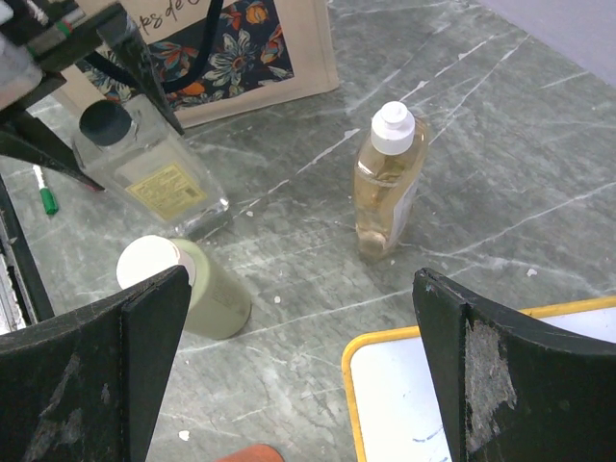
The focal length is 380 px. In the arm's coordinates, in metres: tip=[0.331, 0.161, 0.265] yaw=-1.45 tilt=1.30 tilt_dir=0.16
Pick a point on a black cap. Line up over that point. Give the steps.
Black cap: pixel (106, 120)
Going straight down, the gripper lands at: (346, 347)
Error right in the picture ~ -0.165 m
Error up in the picture ~ 0.142 m
Picture right, in the arm's axes = (cos(yaw), sin(yaw)) = (cos(-1.45), sin(-1.45)) = (0.121, -0.993)
Picture up, in the arm's axes = (-sin(yaw), cos(yaw)) = (0.993, 0.121)
Move = error right * picture right + error up * picture up = -0.165 * (0.121, -0.993) + 0.142 * (0.993, 0.121) = (0.121, 0.181) m
New position = tip + move = (0.331, 0.161) + (0.121, 0.181) = (0.452, 0.342) m
Length of the move = sqrt(0.121**2 + 0.181**2) = 0.218 m
Lined up to begin with (within 0.02 m)? 0.218 >= 0.02, so no
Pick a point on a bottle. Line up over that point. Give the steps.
Bottle: pixel (390, 159)
Going straight down, the gripper lands at: (346, 347)
Error right in the picture ~ 0.045 m
Error up in the picture ~ 0.113 m
Picture right, in the arm's axes = (cos(yaw), sin(yaw)) = (cos(-1.45), sin(-1.45)) = (0.121, -0.993)
Picture up, in the arm's axes = (-sin(yaw), cos(yaw)) = (0.993, 0.121)
Move = error right * picture right + error up * picture up = 0.045 * (0.121, -0.993) + 0.113 * (0.993, 0.121) = (0.118, -0.031) m
New position = tip + move = (0.331, 0.161) + (0.118, -0.031) = (0.449, 0.130) m
Length of the move = sqrt(0.118**2 + (-0.031)**2) = 0.122 m
Lined up to begin with (within 0.02 m)? 0.122 >= 0.02, so no
